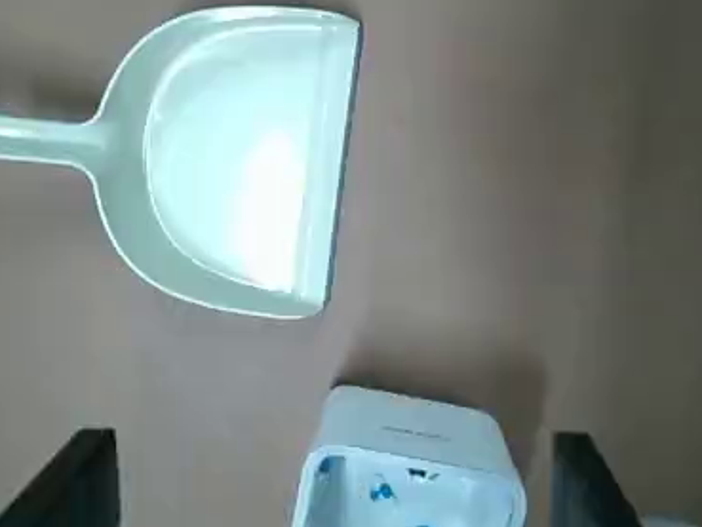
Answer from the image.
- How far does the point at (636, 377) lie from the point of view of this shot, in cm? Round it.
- 60 cm
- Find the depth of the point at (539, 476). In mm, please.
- 621 mm
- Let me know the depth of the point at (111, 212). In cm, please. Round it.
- 57 cm
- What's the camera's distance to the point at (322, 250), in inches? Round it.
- 23 in
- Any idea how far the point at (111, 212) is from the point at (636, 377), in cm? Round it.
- 44 cm
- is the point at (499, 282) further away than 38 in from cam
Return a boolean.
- False
